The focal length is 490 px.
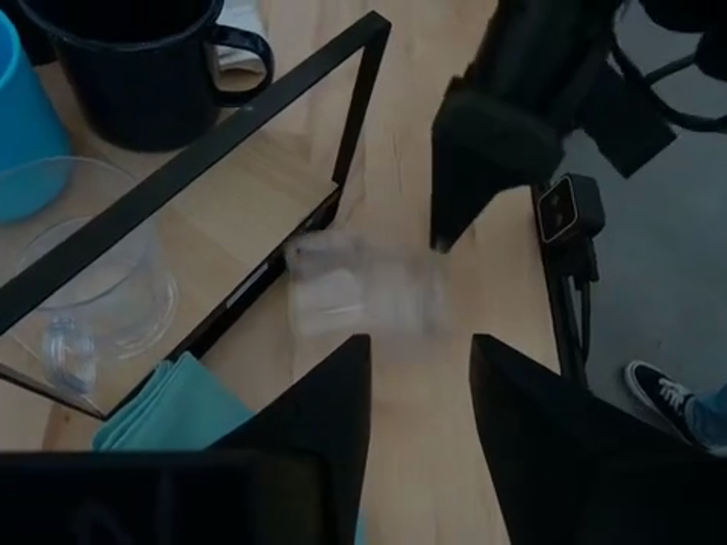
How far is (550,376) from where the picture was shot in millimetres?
82

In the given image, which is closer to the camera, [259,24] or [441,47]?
[259,24]

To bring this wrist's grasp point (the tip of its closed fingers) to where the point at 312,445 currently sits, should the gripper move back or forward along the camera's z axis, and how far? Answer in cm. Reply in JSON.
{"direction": "back", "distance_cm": 4.9}

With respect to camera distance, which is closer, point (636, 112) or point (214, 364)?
point (636, 112)

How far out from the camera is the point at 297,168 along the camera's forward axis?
345 mm

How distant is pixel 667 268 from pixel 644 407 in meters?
0.53

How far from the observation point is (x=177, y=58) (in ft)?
0.89

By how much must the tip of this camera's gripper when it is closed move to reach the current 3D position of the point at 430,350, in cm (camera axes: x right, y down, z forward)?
(3.5, 3.6, 24.3)

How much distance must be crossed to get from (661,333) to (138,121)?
5.166 ft

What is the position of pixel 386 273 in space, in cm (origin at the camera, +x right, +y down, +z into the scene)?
(1.8, 0.1, 37.2)

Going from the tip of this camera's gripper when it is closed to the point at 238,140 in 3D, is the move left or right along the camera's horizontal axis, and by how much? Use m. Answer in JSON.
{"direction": "left", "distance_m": 0.058}

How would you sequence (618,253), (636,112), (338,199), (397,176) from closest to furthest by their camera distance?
(636,112) → (338,199) → (397,176) → (618,253)

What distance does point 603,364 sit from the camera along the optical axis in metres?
1.37

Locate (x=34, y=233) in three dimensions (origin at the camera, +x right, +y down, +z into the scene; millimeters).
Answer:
(-191, -22, 290)

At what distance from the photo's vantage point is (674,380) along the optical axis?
129.6cm

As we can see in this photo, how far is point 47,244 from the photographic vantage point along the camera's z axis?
289mm

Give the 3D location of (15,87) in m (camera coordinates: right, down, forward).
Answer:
(-0.160, -0.086, 0.231)

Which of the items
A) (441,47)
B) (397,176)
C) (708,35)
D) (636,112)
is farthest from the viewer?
(441,47)

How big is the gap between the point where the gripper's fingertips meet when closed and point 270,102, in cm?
12.1

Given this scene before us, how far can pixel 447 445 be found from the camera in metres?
0.33

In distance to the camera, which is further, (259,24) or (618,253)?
(618,253)

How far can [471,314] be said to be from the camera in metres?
0.37

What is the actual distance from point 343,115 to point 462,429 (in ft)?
0.91

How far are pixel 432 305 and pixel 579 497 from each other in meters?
0.31

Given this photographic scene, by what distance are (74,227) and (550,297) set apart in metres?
0.34

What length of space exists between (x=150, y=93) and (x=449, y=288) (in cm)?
23.9

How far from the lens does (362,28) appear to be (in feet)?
0.69
